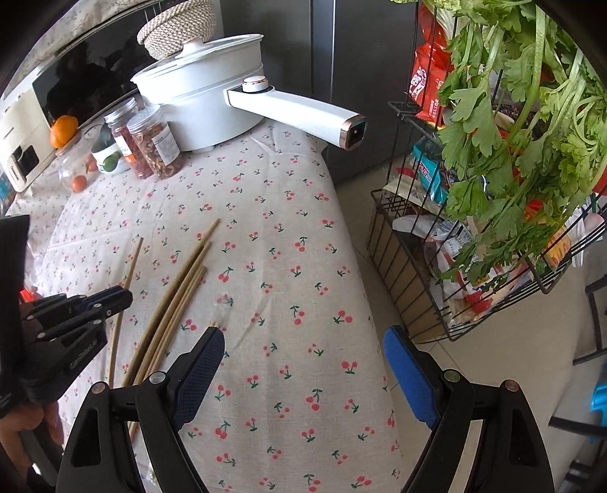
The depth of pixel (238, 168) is 31.4 cm.
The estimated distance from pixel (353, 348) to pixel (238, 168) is 28.6 cm.
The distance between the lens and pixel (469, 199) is 11.6 cm.
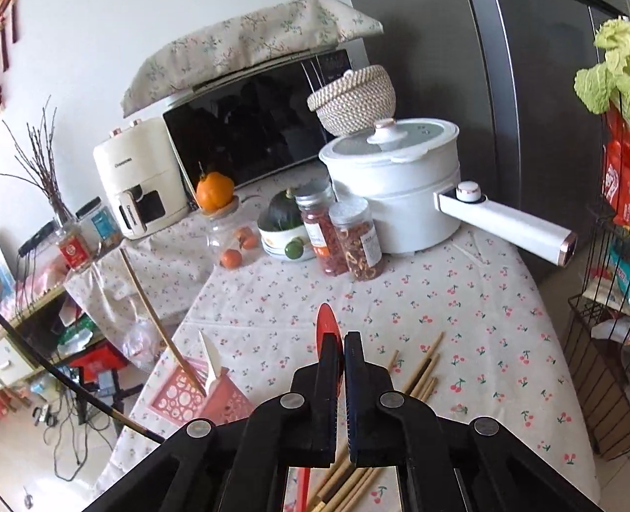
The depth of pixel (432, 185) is 40.3 cm.
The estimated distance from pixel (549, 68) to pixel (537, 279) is 54.5 cm.
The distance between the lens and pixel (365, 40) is 80.7 cm.
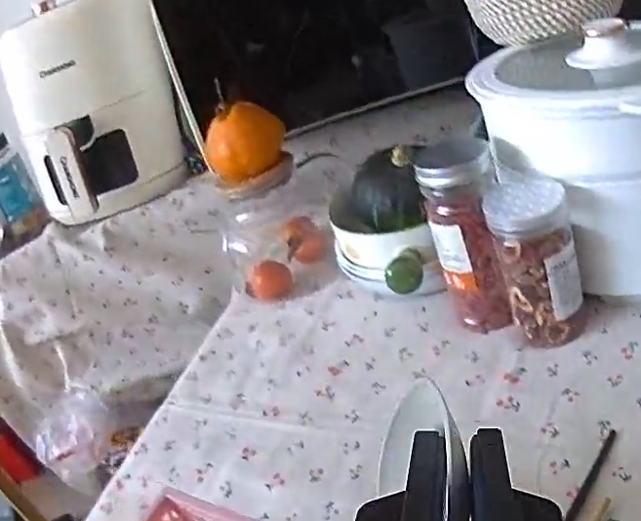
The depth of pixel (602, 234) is 39.7 cm.
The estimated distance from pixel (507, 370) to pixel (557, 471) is 10.3 cm.
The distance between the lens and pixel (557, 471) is 33.4 cm.
